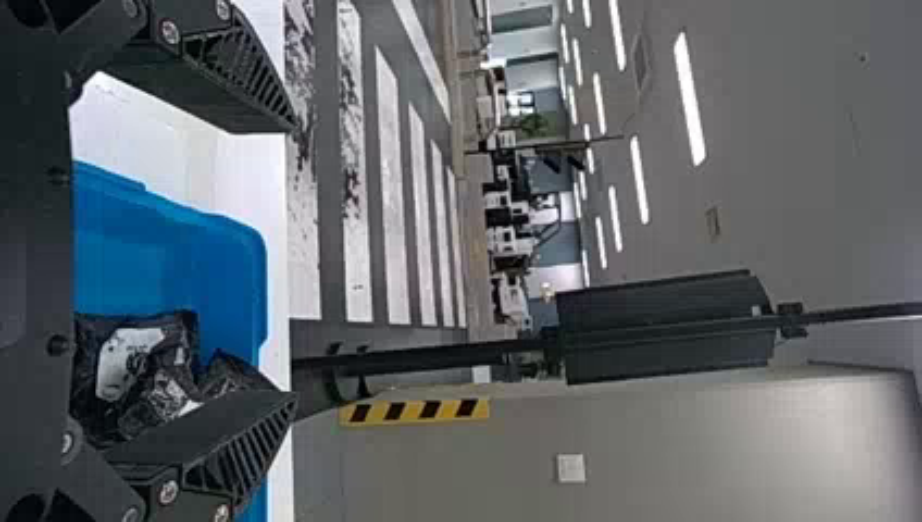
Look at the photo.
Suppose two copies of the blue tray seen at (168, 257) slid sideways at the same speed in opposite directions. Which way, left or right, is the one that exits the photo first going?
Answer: Left.
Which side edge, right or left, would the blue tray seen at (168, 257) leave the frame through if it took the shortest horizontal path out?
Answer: Left.
